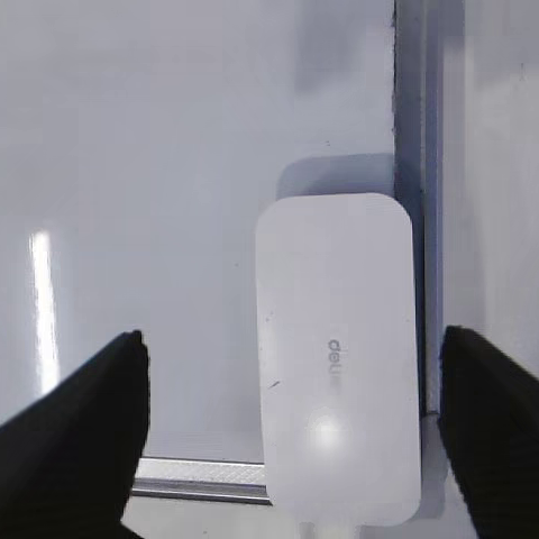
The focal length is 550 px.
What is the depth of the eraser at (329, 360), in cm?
21.7
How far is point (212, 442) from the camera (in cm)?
25.3
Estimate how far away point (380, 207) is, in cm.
21.4
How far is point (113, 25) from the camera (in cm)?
24.6
